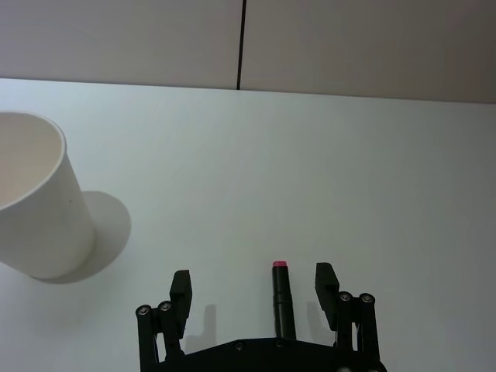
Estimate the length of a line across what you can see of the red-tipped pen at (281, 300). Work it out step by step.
Real size ≈ 1.5 cm
Opposite edges: (272, 301), (291, 300)
Size in pixels = √((291 − 272)² + (301 − 300)²) = 19 px
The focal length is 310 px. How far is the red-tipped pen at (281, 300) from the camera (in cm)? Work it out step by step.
Distance from the camera = focal length × real size ÷ size in pixels = 310 × 1.5 ÷ 19 = 24.5 cm
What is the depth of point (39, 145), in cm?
22.4
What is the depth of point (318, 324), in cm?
26.3
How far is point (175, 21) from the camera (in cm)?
35.0
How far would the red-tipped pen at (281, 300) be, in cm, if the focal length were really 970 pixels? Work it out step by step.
Distance from the camera = focal length × real size ÷ size in pixels = 970 × 1.5 ÷ 19 = 76.6 cm
